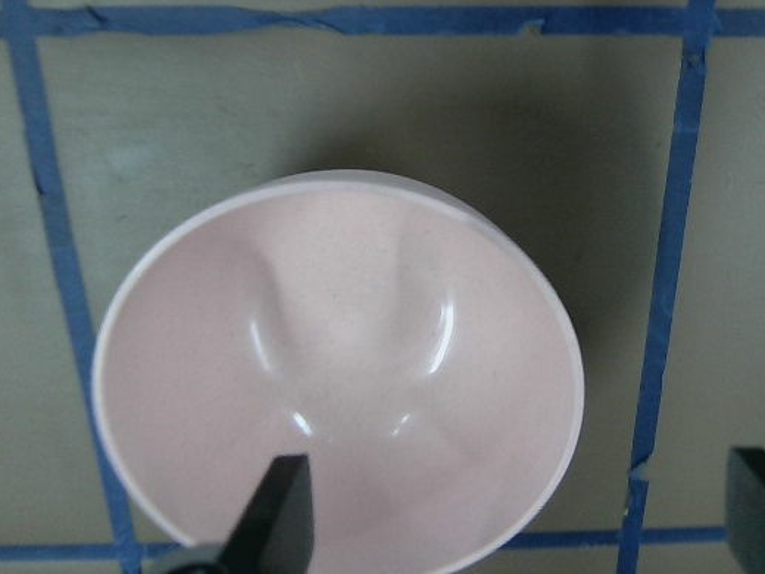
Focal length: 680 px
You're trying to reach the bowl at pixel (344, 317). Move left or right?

Left

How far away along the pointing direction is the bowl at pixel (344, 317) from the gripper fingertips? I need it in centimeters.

Approximately 11.3 centimeters

